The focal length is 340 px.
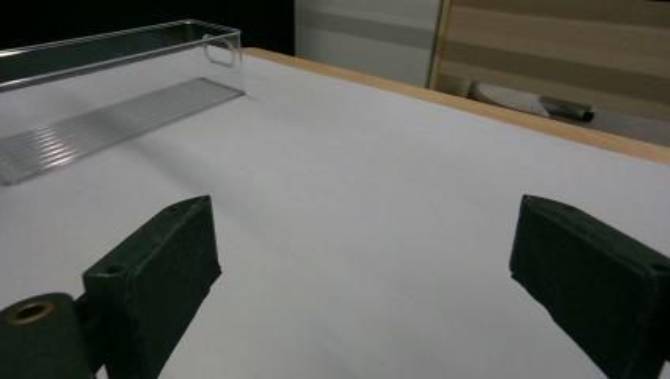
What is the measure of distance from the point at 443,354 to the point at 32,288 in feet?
0.737

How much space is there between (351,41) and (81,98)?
1.467 meters

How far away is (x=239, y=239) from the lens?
0.741 ft

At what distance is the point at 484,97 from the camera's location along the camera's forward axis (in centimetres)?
181.8

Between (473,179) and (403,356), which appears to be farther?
(473,179)

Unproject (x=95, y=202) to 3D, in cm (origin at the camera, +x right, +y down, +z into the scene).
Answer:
(-17.8, 1.0, 25.4)

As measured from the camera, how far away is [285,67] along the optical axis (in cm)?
52.0

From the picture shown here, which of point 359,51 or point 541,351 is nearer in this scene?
point 541,351

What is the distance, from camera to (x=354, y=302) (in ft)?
0.615

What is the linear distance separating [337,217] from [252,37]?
1466 mm

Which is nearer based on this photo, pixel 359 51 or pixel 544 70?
pixel 544 70

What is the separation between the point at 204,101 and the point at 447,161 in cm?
27.3

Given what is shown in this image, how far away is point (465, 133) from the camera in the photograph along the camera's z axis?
35.1 centimetres

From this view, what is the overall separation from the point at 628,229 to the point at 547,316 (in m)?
0.112

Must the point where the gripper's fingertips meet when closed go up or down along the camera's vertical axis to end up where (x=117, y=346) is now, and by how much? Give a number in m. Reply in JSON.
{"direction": "down", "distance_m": 0.022}

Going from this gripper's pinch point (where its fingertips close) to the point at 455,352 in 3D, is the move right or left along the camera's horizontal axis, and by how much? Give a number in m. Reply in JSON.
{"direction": "right", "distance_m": 0.050}

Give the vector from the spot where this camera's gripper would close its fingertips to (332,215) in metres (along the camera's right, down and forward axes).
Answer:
(-0.010, 0.012, 0.134)

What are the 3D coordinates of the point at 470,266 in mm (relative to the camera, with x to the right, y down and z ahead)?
(83, 47, 209)

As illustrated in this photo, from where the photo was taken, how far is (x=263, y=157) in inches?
12.18

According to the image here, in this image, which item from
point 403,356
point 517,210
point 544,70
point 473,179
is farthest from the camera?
point 544,70

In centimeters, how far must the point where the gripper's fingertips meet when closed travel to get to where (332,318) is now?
9.1

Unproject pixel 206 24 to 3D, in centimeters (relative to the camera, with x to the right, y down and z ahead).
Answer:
(-15.4, -19.8, 41.0)

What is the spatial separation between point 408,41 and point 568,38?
1.858ft

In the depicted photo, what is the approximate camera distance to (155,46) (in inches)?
15.78

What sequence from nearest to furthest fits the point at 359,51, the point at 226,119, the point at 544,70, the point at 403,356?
the point at 403,356 → the point at 226,119 → the point at 544,70 → the point at 359,51

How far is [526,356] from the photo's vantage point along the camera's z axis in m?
0.164

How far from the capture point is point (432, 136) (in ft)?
1.130
